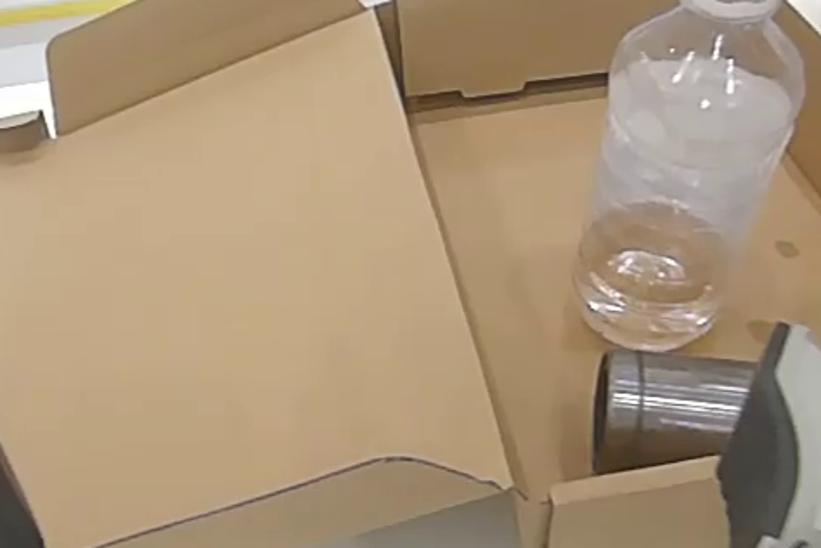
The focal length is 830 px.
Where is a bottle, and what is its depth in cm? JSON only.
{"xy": [705, 85], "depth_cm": 27.8}
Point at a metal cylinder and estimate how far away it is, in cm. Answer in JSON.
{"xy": [660, 410], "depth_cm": 29.6}
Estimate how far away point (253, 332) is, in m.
0.34
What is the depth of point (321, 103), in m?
0.42
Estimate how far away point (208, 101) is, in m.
0.46
